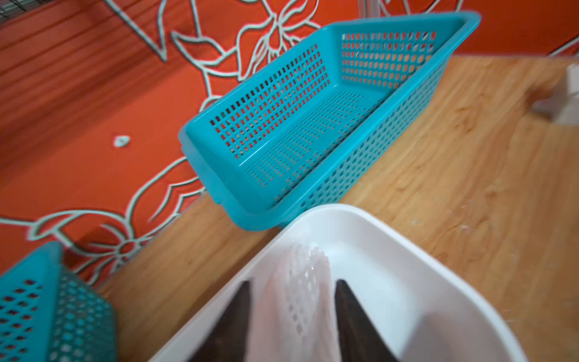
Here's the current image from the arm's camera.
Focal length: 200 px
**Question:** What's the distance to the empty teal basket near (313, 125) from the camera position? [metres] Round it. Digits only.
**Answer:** 0.38

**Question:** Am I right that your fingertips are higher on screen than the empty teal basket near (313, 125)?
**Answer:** no

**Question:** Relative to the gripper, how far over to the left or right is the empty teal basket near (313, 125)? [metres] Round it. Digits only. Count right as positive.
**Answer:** +0.04

